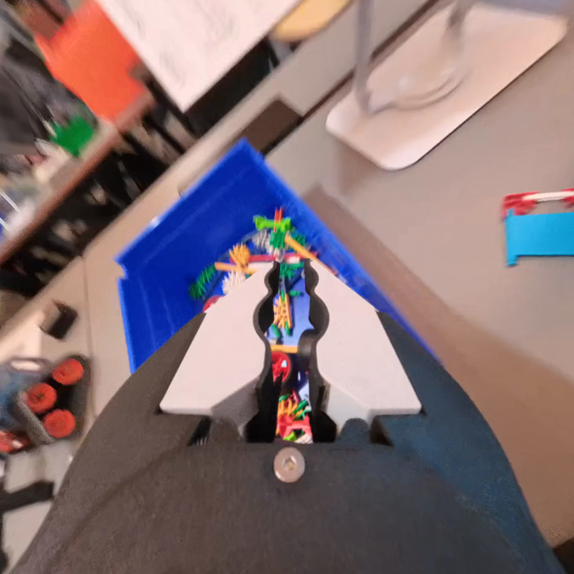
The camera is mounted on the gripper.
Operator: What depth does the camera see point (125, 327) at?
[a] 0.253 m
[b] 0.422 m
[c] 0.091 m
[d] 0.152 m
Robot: a
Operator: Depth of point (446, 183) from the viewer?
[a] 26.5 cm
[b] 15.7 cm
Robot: a
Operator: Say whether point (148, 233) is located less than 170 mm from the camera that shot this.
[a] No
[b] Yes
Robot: a
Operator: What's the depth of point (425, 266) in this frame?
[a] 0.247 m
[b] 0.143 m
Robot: a
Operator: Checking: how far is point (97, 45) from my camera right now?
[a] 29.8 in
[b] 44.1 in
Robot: b
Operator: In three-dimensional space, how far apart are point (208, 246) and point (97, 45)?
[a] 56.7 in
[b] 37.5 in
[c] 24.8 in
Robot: a
